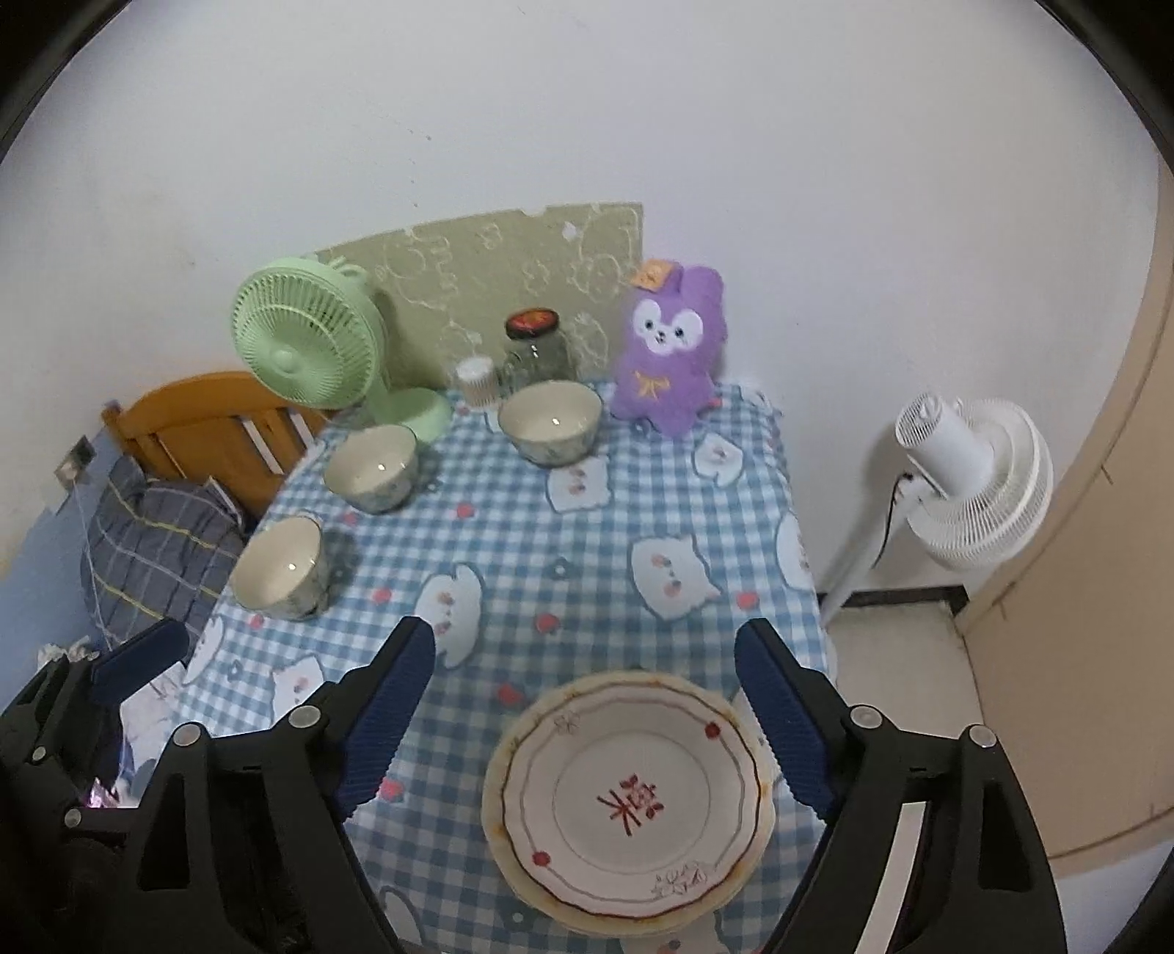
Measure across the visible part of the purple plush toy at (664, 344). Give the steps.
Actual size ≈ 11.6 cm
Edge pixels: (626, 334), (715, 359)
Size in the image = √((715 − 626)² + (359 − 334)²) = 92 px
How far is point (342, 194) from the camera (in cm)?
46.0
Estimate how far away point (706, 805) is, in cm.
27.0
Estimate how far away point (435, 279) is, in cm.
57.3
